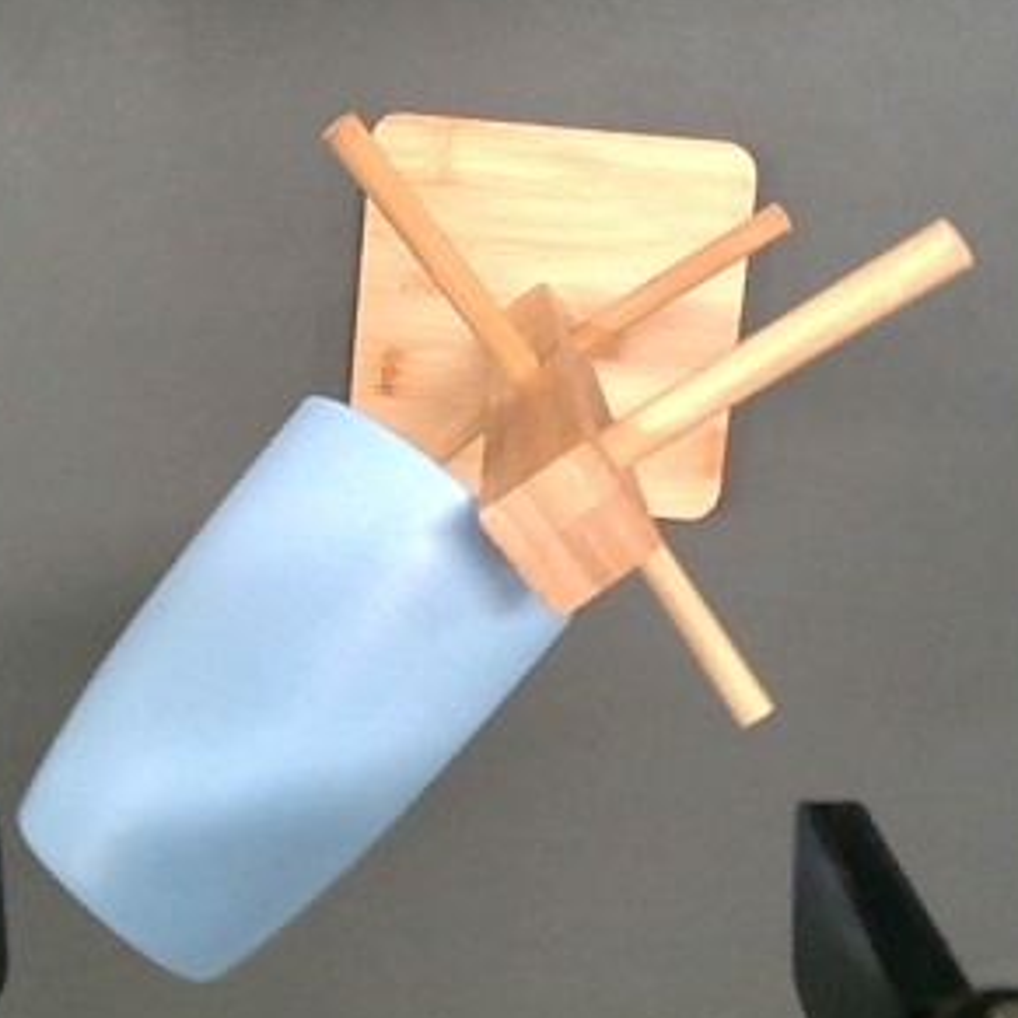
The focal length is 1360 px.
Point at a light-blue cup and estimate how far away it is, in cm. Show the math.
Pixel: (337, 627)
Endpoints: (101, 914), (459, 484)
Size in the image = √((459 − 101)² + (914 − 484)²) = 560 px
True size ≈ 10.7 cm
Distance = focal length × true size / size in the image = 1360 × 10.7 / 560 = 26.0 cm
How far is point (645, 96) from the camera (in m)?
0.570
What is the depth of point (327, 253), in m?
0.584
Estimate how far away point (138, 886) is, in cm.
25.8
